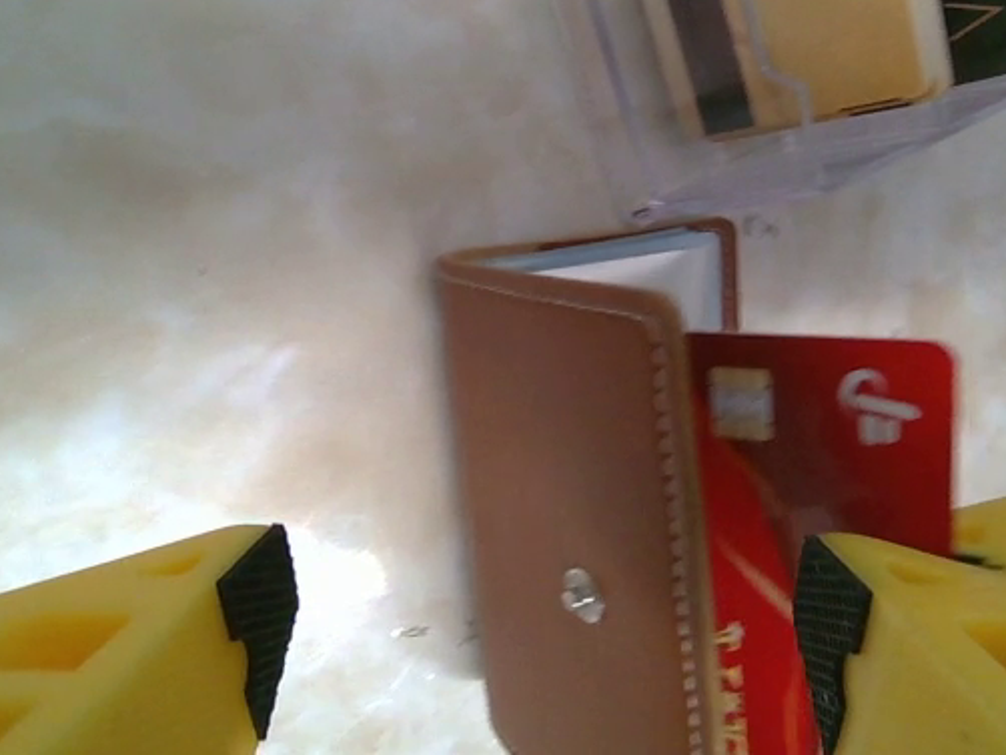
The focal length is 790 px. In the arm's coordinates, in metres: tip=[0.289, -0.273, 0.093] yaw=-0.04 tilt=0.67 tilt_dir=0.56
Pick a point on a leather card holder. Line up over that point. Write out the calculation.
Leather card holder: pixel (554, 475)
Going straight down, the gripper lands at: (334, 417)
Error right in the image: about 0.024 m
Error up in the image: about -0.004 m
Image right, in the arm's axes = (cos(yaw), sin(yaw)) = (cos(-0.04), sin(-0.04)) = (0.999, -0.040)
Image up, in the arm's axes = (-sin(yaw), cos(yaw)) = (0.040, 0.999)
Move = error right * image right + error up * image up = 0.024 * (0.999, -0.040) + (-0.004) * (0.040, 0.999) = (0.024, -0.005) m
Goal = tip + move = (0.289, -0.273) + (0.024, -0.005) = (0.313, -0.278) m
Length of the move = sqrt(0.024^2 + (-0.005)^2) = 0.025 m
Lined up already (within 0.02 m)? 0.025 >= 0.02, so no
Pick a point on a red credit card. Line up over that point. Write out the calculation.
Red credit card: pixel (844, 435)
Going straight down, the gripper lands at: (334, 417)
Error right in the image: about 0.042 m
Error up in the image: about 0.013 m (measured in the arm's xy plane; from this camera angle, the point appears below the landing spot)
Image right, in the arm's axes = (cos(yaw), sin(yaw)) = (cos(-0.04), sin(-0.04)) = (0.999, -0.040)
Image up, in the arm's axes = (-sin(yaw), cos(yaw)) = (0.040, 0.999)
Move = error right * image right + error up * image up = 0.042 * (0.999, -0.040) + 0.013 * (0.040, 0.999) = (0.042, 0.011) m
Goal = tip + move = (0.289, -0.273) + (0.042, 0.011) = (0.331, -0.262) m
Length of the move = sqrt(0.042^2 + 0.011^2) = 0.043 m
Lined up already (within 0.02 m)? 0.043 >= 0.02, so no
